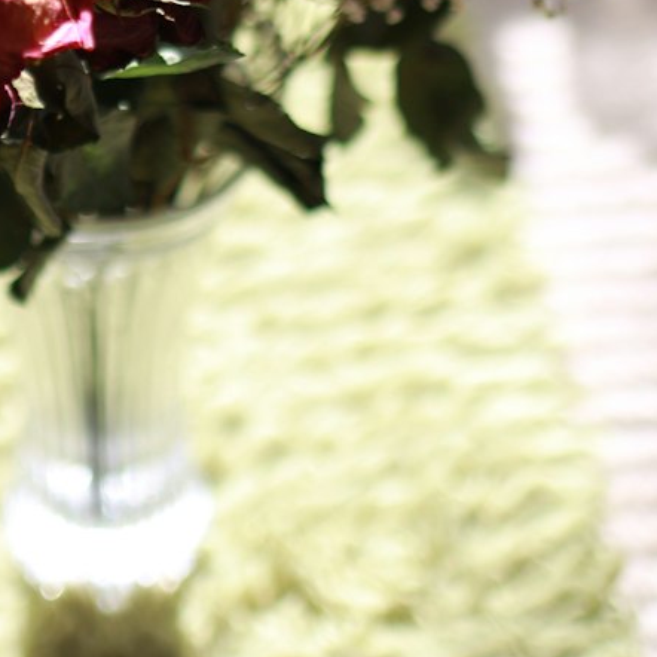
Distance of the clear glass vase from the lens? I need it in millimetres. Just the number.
1134
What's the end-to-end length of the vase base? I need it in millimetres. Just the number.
82
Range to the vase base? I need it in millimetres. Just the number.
1187
